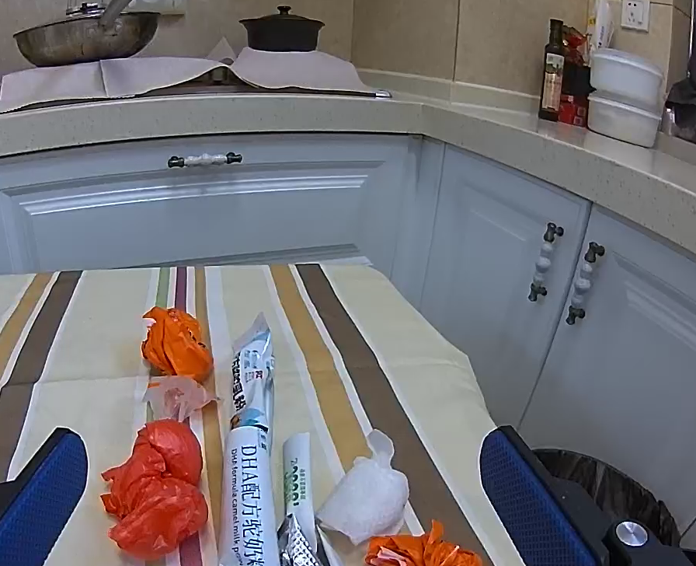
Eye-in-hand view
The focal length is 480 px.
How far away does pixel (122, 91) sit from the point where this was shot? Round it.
67 cm
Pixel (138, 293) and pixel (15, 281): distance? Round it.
17 cm
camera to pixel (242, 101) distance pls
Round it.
70 cm
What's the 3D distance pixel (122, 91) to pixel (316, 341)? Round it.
55 cm
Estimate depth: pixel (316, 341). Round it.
43 cm
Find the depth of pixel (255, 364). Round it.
35 cm
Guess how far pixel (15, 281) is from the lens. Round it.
47 cm
